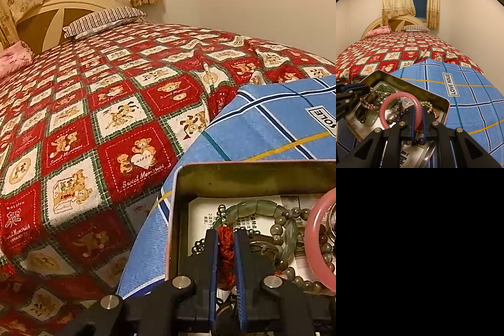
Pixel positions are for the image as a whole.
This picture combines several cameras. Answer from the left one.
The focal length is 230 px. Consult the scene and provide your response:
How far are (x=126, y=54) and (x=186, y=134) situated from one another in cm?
55.0

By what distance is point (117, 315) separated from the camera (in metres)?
0.061

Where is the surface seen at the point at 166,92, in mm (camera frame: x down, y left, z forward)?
(-125, 6, 376)

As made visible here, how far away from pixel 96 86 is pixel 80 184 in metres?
0.297

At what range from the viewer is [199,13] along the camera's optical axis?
2.016 m

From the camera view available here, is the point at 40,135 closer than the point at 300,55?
Yes

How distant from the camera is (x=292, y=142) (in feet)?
0.739

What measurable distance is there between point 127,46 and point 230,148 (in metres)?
0.769

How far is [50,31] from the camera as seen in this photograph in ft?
4.993

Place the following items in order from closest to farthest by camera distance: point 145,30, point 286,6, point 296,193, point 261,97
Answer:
point 296,193
point 261,97
point 145,30
point 286,6

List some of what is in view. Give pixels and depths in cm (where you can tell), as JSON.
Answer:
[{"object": "tin", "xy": [180, 218]}, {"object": "red cord", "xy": [226, 249]}, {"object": "blue cloth", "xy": [297, 139], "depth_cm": 22.7}]

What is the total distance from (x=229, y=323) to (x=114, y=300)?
0.255 feet

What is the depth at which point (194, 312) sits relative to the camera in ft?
0.211

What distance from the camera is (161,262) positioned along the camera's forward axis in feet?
0.535

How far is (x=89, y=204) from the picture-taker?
264mm

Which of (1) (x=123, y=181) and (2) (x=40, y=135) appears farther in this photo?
(2) (x=40, y=135)

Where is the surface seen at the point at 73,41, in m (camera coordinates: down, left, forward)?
(-0.975, 0.803, 1.539)

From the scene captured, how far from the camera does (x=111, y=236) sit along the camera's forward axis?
11.96 inches
